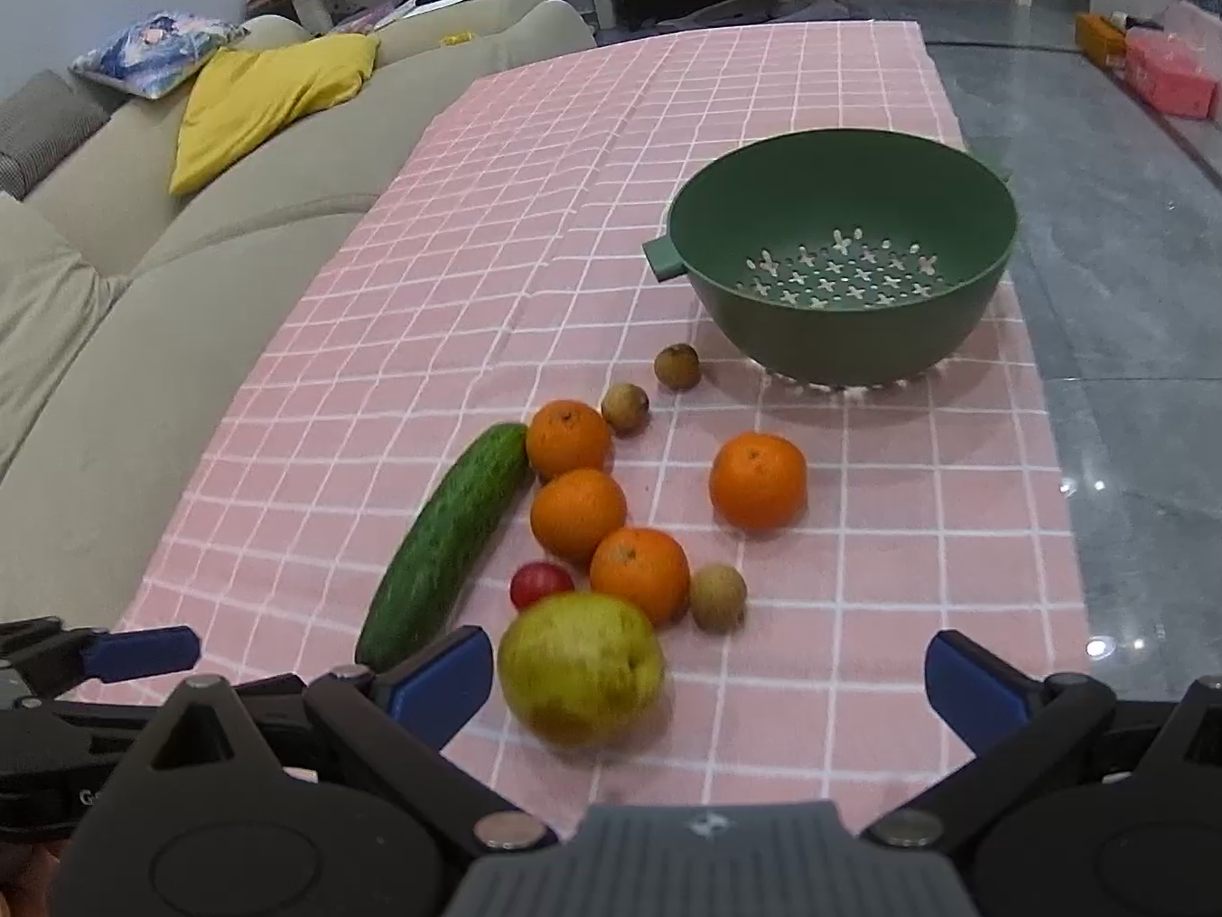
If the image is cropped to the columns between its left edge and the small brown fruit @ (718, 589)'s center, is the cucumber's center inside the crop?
yes
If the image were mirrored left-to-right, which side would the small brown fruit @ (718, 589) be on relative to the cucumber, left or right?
left
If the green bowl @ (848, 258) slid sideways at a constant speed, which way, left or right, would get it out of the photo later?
left
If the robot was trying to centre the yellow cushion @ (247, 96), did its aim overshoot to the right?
yes
